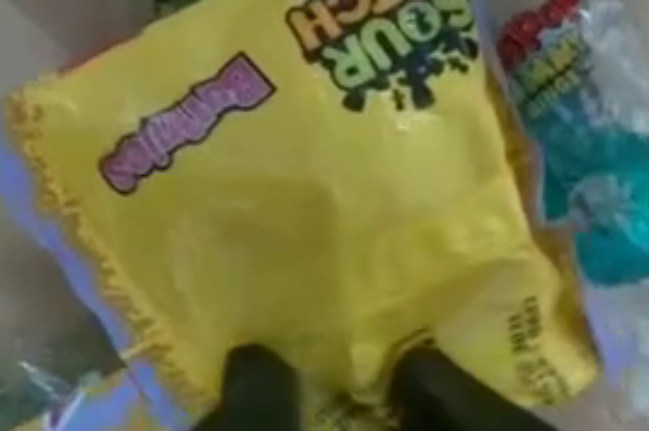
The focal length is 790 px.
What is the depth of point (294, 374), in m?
0.094
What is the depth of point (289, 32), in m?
0.093
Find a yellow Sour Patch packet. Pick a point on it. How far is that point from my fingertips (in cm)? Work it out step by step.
Where the fingertips would meet: pixel (368, 392), depth ≈ 10.9 cm
Yellow Sour Patch packet: pixel (255, 175), depth ≈ 9.4 cm
Ahead = object depth - fingertip depth = 9.4 - 10.9 = -1.5 cm
Right of the fingertips ≈ -1.5 cm
Down from the fingertips ≈ -2.8 cm
Total distance = sqrt(ahead^2 + right^2 + down^2) = sqrt((-1.5)^2 + (-1.5)^2 + (-2.8)^2) = 3.5 cm
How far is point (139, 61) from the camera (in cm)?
9.3
